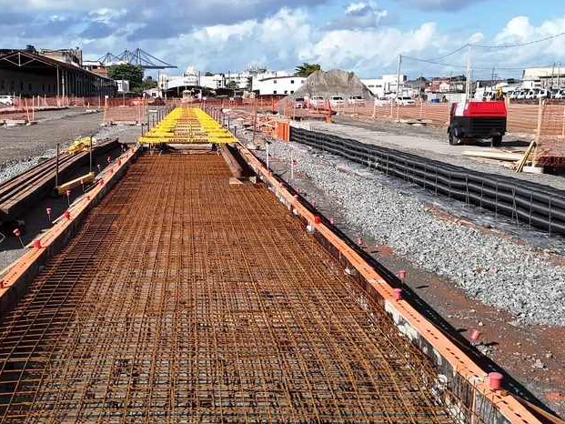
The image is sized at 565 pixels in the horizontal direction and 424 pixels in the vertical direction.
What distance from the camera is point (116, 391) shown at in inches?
180

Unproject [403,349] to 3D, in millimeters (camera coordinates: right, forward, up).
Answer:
(900, 5410, -1037)

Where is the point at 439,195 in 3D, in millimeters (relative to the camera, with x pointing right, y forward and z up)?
(3080, 14407, 326)

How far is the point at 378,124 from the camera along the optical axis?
44779 mm

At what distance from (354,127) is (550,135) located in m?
11.2

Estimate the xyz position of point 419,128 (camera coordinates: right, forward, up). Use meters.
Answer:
(7.70, 41.31, 4.70)

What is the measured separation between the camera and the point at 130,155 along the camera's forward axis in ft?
59.8

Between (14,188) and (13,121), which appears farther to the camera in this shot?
(13,121)

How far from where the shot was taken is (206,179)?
617 inches

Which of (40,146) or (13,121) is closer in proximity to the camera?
(40,146)

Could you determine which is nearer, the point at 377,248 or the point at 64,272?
the point at 64,272

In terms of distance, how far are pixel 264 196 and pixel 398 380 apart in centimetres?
840

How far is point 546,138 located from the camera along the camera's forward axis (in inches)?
1180

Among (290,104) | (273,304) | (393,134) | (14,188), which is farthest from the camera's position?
(290,104)

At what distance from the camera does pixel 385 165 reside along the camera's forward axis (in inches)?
705

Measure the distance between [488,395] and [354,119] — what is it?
1859 inches

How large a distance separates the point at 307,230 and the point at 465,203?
4.71 m

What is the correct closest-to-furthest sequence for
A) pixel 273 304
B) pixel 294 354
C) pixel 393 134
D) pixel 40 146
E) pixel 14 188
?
pixel 294 354 → pixel 273 304 → pixel 14 188 → pixel 40 146 → pixel 393 134

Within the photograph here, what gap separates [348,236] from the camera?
10320 mm

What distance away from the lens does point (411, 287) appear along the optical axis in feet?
24.4

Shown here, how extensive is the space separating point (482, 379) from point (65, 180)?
458 inches

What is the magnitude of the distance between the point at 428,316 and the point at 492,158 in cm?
1616

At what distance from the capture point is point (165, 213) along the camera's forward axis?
11.1m
